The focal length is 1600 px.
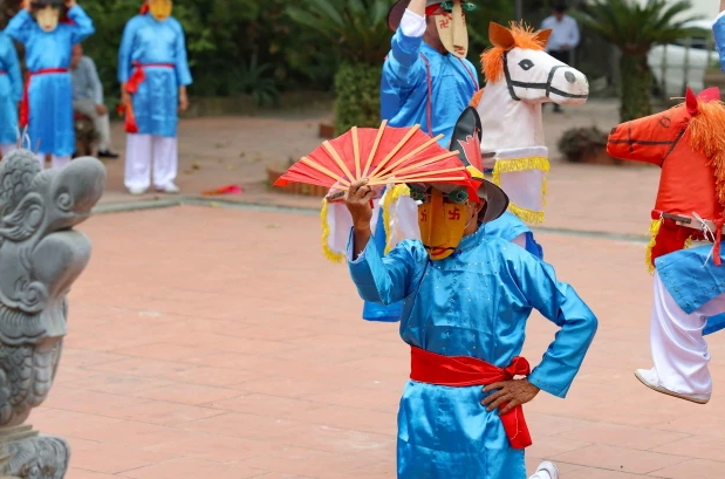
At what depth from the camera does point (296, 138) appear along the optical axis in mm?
20934

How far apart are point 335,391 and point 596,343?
5.84 feet

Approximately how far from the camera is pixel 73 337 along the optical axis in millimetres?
8495

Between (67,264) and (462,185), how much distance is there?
1763 mm

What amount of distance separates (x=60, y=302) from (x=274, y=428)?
3.12m

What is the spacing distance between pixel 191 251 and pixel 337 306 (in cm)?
239

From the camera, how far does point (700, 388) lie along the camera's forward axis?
580cm

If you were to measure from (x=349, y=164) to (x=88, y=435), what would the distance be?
2.24m

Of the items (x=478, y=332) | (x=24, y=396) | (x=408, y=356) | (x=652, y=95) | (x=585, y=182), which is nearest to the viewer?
(x=24, y=396)

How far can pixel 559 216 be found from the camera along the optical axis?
13.6 m

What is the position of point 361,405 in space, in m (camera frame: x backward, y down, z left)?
(-7.08, 0.74, 0.01)

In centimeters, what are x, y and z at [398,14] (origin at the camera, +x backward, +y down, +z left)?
(-749, -105, -17)

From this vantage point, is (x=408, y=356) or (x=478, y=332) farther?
(x=408, y=356)

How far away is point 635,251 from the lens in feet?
38.4

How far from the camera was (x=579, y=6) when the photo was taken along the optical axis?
28.2 meters

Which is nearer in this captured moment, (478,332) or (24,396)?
(24,396)

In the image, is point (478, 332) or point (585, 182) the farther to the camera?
point (585, 182)

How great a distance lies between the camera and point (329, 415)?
271 inches

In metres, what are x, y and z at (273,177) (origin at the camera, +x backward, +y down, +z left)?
(-15.20, -0.59, 0.85)

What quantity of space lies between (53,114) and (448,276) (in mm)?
10300

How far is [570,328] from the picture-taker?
4.99m

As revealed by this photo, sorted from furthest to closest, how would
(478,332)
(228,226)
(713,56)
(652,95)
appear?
(713,56), (652,95), (228,226), (478,332)

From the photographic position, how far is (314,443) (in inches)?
252
